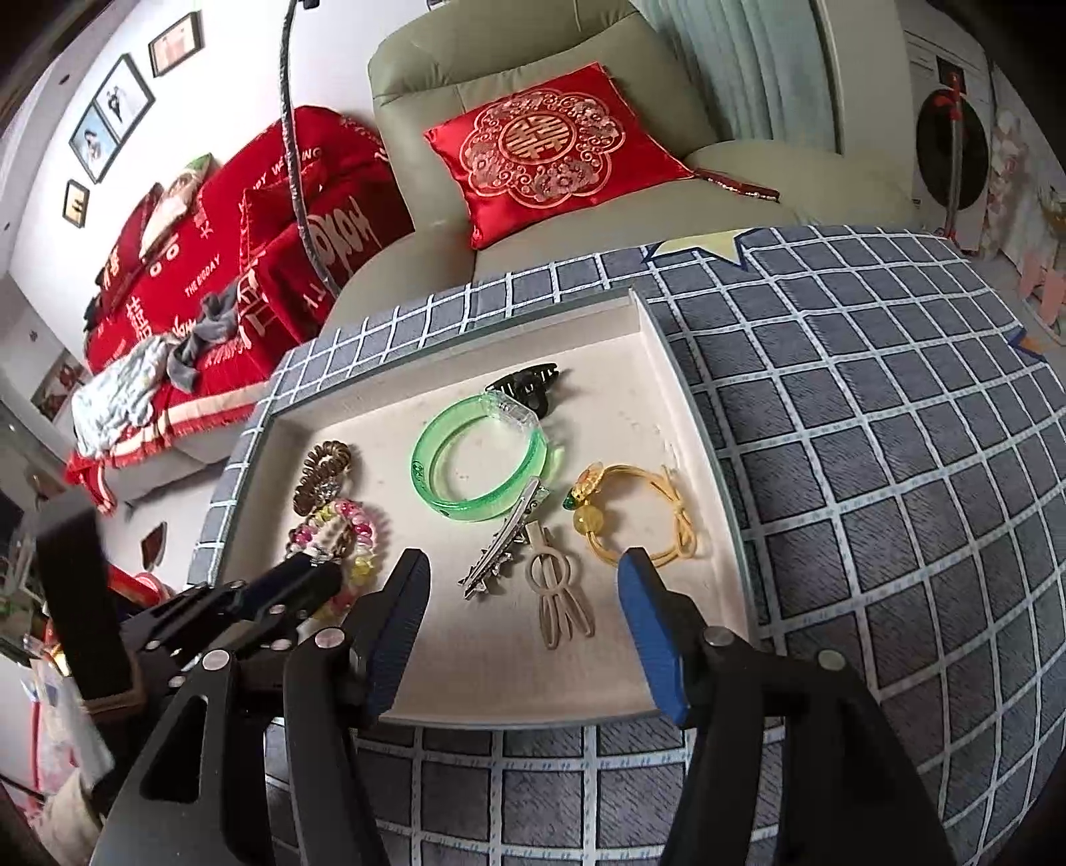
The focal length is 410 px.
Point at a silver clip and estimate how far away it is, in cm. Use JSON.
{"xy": [494, 557], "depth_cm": 18.2}
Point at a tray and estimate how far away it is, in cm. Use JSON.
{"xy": [479, 669], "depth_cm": 16.1}
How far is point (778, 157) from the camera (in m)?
0.463
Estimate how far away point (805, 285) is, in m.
0.219
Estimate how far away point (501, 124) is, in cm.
59.9
